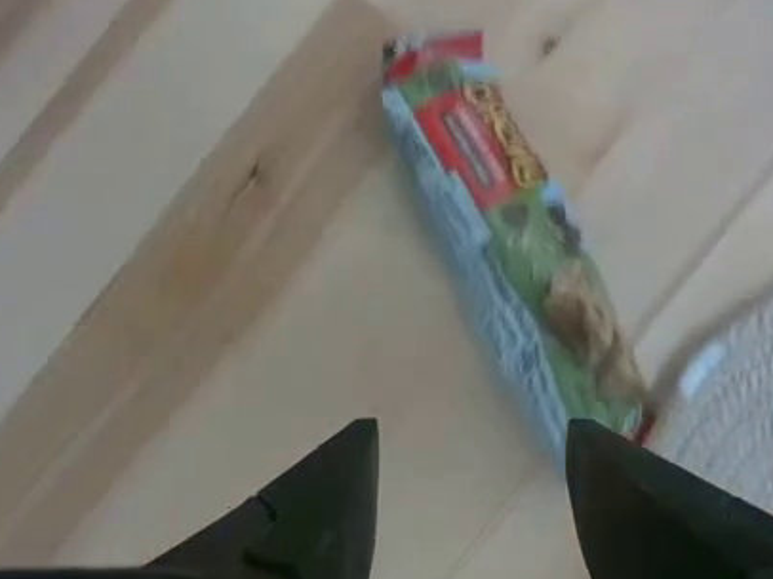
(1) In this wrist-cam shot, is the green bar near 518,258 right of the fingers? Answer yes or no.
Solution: yes
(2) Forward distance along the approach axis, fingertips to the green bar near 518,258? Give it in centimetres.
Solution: approximately 6.3 cm
